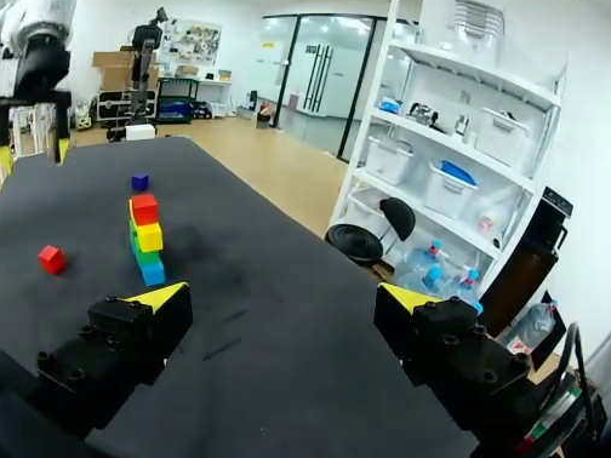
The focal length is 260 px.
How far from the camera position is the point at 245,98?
14.907 feet

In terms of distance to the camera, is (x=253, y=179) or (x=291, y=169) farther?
(x=291, y=169)

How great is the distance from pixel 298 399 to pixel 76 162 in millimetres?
782

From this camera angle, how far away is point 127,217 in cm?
41.2

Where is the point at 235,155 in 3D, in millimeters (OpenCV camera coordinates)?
(-811, -845, 2821)

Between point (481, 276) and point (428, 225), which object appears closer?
point (481, 276)

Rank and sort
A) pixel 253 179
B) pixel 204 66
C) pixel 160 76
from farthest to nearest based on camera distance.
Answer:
pixel 204 66 → pixel 160 76 → pixel 253 179

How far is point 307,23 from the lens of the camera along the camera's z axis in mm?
3131

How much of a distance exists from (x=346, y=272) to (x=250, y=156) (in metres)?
2.710

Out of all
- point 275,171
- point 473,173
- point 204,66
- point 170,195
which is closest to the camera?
point 170,195

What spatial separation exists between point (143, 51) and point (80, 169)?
2.320 meters

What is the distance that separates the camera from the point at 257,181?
94.99 inches

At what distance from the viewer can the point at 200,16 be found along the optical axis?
9.885 ft

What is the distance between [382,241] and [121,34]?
4.600 metres

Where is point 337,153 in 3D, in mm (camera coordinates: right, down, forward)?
(459, -1059, 3484)

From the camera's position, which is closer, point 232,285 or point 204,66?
point 232,285

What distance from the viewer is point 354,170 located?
156.4 centimetres

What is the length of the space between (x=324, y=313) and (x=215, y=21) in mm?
5020

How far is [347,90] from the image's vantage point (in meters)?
3.089

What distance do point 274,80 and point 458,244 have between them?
4026mm

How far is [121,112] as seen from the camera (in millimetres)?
2656

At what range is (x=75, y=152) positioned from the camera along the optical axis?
0.542m

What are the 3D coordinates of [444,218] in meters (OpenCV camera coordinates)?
(0.766, -0.037, 1.270)
